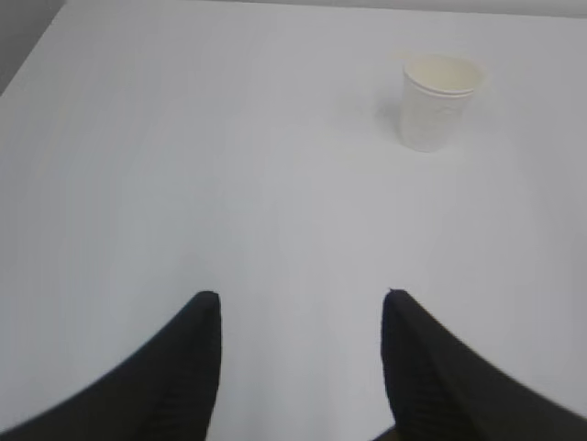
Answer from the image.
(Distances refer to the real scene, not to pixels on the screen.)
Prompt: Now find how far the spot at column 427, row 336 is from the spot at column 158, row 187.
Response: The distance from the spot at column 158, row 187 to the spot at column 427, row 336 is 39.5cm.

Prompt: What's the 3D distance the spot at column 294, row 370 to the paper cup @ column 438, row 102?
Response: The real-world distance between the spot at column 294, row 370 and the paper cup @ column 438, row 102 is approximately 27.6cm.

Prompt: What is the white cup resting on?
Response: Table

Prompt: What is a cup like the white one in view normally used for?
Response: It is normally used for holding a drink.

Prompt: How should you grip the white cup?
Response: Close your fingers gently around its sides so you don't crush it or tip it over.

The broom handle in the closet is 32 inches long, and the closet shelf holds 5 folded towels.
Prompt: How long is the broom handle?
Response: 32 inches

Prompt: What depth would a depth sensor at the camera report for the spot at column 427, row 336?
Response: The spot at column 427, row 336 lies at roughly 9.4cm from the camera.

